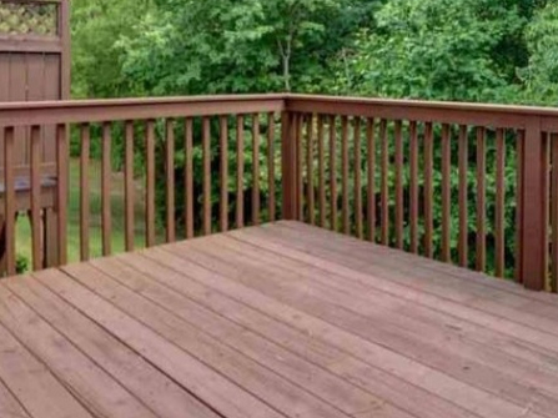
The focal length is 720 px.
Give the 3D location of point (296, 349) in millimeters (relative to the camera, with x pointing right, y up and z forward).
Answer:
(75, -466, 2528)

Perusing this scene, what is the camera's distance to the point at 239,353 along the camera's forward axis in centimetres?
252

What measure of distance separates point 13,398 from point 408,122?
221cm

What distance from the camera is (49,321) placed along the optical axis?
295 cm

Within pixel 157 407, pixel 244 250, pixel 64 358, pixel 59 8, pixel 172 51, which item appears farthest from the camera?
pixel 172 51

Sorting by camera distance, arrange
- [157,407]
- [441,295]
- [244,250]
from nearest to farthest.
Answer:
1. [157,407]
2. [441,295]
3. [244,250]

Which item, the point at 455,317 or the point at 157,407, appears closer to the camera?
the point at 157,407

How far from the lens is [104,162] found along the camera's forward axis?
5.26m

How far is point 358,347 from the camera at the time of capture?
253 cm

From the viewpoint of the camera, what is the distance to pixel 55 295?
3.26m

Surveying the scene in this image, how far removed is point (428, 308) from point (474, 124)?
0.95 metres

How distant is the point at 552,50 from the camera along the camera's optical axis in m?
7.45

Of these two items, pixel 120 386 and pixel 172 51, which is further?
pixel 172 51

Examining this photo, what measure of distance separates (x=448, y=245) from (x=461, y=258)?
0.10 meters

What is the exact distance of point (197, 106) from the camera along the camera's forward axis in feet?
13.1

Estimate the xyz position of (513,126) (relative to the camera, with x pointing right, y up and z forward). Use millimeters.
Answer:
(1050, 363, 3063)

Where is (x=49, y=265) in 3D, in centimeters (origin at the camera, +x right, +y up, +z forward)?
(-109, -25, 384)

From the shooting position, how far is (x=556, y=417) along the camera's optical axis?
6.40 ft

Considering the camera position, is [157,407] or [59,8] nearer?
[157,407]

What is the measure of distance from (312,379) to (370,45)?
740cm

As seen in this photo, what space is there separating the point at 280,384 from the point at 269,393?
0.06 m

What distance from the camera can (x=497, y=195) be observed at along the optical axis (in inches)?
130

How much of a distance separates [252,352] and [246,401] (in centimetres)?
36
